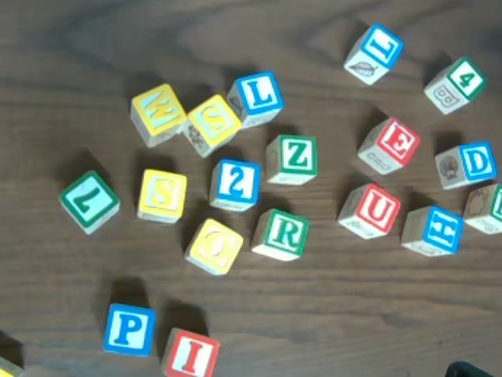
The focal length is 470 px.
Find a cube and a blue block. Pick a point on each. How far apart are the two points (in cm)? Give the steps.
Cube: at (454, 89), depth ≈ 39.3 cm
Blue block: at (131, 319), depth ≈ 31.1 cm
Difference in the image plane ≈ 31.0 cm
Depth difference = 39.3 - 31.1 = 8.2 cm
Total distance = √(difference in the image plane² + depth difference²) = √(31.0² + 8.2²) = 32.1 cm
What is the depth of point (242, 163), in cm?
34.2
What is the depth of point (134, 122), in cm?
35.3
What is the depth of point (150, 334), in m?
0.312
